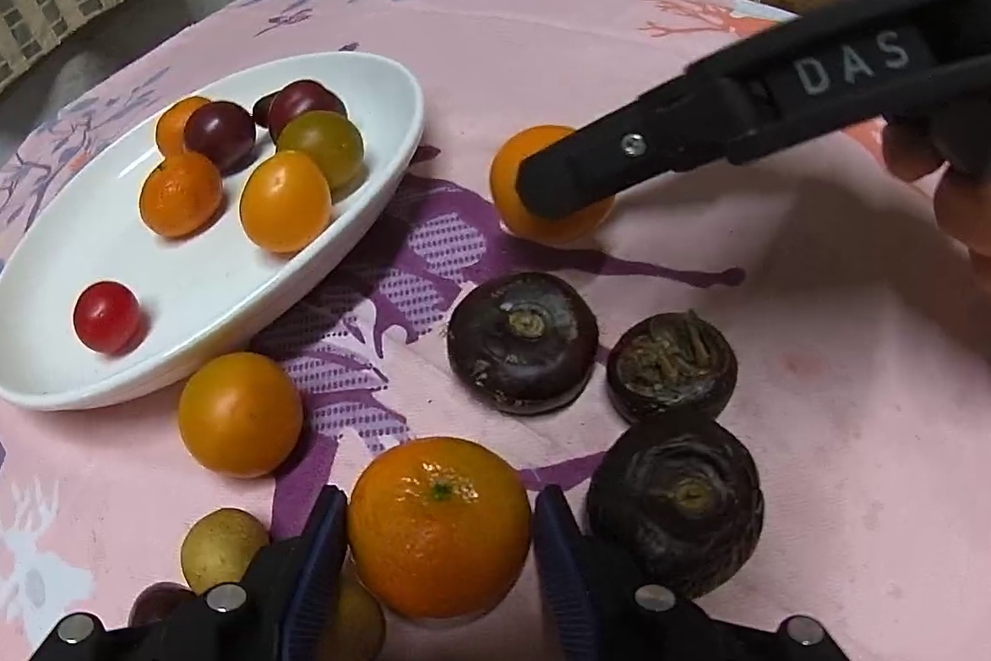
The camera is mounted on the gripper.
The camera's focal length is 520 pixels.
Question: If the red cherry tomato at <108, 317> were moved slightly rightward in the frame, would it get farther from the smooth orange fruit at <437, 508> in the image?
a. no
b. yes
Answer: a

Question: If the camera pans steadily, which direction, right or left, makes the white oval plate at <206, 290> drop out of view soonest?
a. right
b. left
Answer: a

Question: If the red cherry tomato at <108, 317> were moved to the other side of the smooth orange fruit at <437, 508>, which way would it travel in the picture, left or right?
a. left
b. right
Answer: b

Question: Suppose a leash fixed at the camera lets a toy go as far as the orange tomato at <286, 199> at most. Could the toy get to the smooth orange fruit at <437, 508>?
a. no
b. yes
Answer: b

